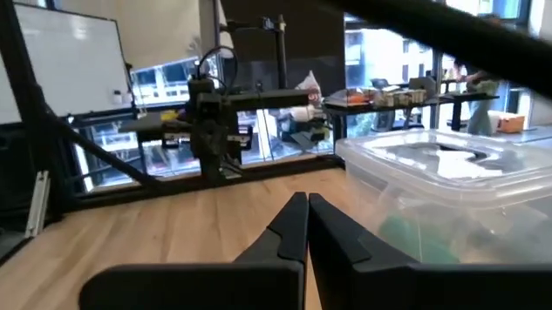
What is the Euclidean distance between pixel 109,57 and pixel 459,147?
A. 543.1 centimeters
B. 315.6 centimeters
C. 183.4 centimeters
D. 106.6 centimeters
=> B
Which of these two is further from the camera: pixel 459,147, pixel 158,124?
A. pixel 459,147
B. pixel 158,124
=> B
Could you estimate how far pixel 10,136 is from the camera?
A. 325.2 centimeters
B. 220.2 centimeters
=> B
